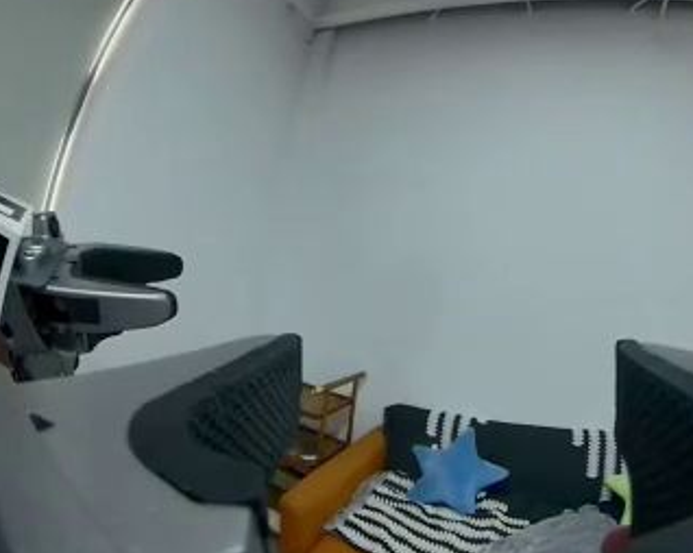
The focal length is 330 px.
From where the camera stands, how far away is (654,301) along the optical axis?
1.05 m

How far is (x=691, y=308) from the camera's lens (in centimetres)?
96.4

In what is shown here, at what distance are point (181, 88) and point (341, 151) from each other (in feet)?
3.10

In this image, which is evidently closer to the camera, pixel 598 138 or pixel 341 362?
pixel 598 138

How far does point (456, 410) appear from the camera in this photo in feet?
4.86

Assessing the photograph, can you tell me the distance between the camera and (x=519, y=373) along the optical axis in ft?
4.43

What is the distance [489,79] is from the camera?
4.805 feet

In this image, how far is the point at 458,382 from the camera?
1488 millimetres

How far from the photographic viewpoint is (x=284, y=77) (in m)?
2.00

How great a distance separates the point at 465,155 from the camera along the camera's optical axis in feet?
5.00

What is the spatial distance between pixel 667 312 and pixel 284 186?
2.19 m

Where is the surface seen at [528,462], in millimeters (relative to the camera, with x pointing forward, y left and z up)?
(1236, -691, -826)

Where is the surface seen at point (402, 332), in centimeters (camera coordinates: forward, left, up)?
(164.4, -26.1, -27.5)

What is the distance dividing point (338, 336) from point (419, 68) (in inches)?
63.75

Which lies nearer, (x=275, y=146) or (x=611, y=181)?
(x=611, y=181)

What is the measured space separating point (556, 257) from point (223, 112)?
189.6cm

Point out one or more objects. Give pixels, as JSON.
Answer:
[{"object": "shorts", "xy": [565, 549]}]

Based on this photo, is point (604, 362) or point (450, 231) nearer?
point (604, 362)
